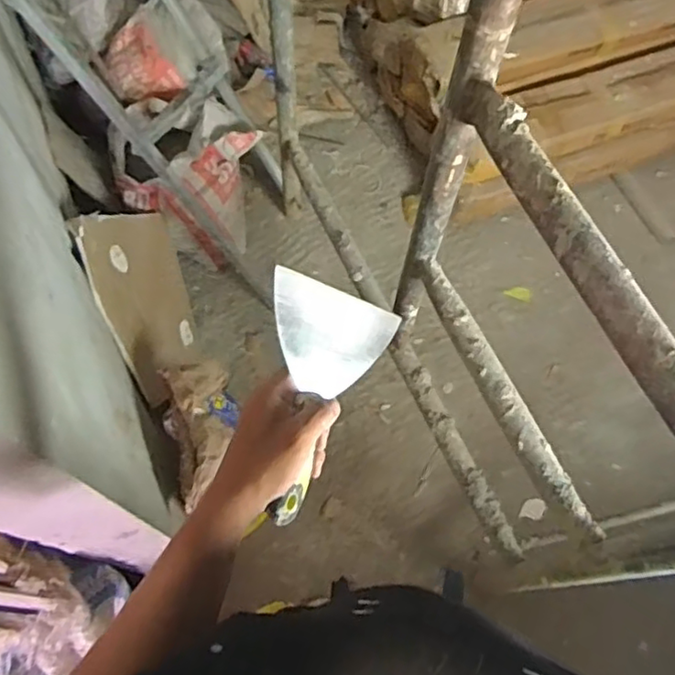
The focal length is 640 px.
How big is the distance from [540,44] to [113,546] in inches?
71.15

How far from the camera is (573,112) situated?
1898 mm

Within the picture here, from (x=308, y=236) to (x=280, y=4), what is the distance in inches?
29.99

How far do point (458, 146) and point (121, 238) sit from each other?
0.800 meters

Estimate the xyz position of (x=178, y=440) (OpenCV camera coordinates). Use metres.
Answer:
(-0.314, 0.202, 1.254)

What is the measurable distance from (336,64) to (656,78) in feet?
3.309

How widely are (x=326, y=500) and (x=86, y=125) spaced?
126.4cm

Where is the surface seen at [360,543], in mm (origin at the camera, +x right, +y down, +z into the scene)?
(57, 509, 1568)

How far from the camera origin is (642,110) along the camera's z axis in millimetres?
1905

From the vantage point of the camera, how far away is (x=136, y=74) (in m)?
1.644

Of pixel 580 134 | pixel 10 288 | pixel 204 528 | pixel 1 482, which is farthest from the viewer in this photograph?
pixel 580 134

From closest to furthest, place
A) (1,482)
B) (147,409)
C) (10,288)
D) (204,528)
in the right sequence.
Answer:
1. (204,528)
2. (1,482)
3. (10,288)
4. (147,409)

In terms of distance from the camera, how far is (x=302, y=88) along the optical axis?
7.031ft

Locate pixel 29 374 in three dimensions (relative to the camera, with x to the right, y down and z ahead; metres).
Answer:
(-0.284, 0.034, 0.589)

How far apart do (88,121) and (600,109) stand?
1.506 meters

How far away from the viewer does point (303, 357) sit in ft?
1.779

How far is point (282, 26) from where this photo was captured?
1273 mm

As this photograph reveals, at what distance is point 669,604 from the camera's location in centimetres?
140.1

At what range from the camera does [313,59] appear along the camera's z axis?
2188mm

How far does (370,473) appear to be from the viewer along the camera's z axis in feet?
5.537

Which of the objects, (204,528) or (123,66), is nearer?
(204,528)

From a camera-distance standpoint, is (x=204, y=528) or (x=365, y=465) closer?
(x=204, y=528)

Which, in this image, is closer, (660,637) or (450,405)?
(660,637)
